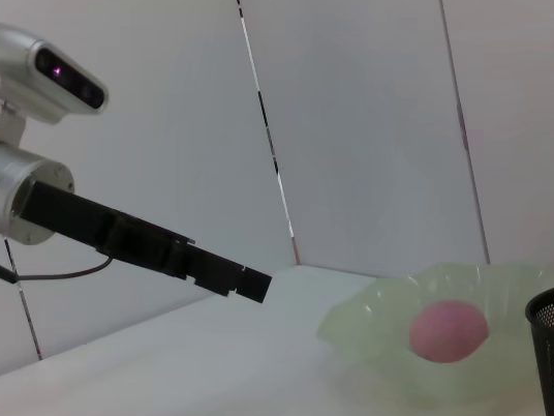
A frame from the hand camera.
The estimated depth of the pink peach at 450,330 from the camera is 20 inches.
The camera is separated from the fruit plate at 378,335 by 23 inches.
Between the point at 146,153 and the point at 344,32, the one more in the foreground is the point at 344,32.
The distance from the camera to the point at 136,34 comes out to 34 inches.
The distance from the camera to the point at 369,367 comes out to 19 inches.
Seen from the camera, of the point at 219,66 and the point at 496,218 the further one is the point at 219,66.
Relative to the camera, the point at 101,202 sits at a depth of 34 inches.
